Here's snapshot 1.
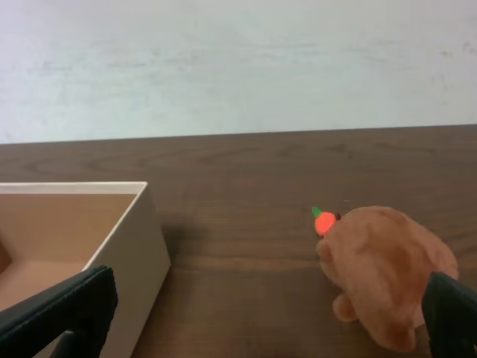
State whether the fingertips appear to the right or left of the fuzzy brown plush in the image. Left
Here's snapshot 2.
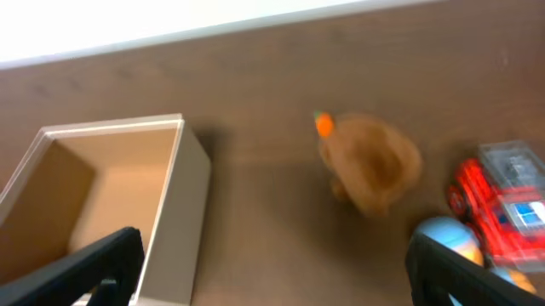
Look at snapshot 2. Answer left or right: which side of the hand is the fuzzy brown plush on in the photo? Right
